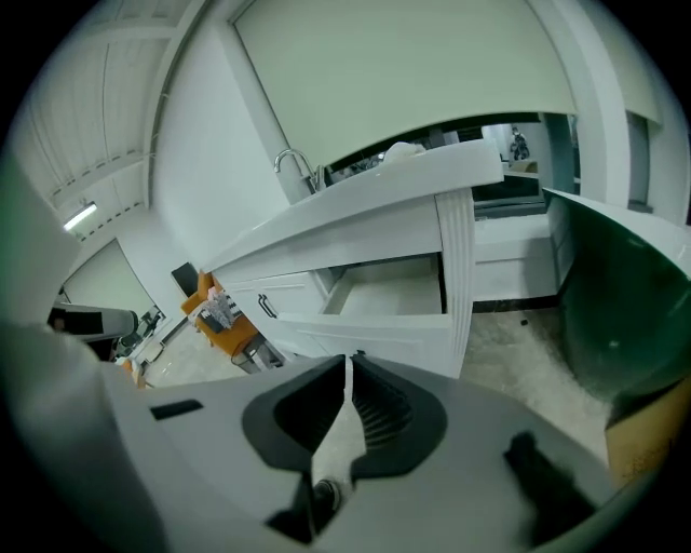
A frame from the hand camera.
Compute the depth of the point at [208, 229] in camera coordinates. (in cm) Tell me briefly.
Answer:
The distance from the camera to the point at [208, 229] is 139.4cm.
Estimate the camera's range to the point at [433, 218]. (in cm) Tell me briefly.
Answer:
The depth of the point at [433, 218] is 21.3cm.
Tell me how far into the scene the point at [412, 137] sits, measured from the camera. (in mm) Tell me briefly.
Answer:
In this image, the depth of the point at [412, 137] is roughly 621mm.
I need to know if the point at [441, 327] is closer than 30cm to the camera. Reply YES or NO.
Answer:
YES
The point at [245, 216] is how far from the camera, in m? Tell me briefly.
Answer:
Looking through the camera, the point at [245, 216] is about 1.038m away.
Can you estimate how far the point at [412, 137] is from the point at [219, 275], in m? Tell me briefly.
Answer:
Between the point at [219, 275] and the point at [412, 137], the distance is 1.136m.
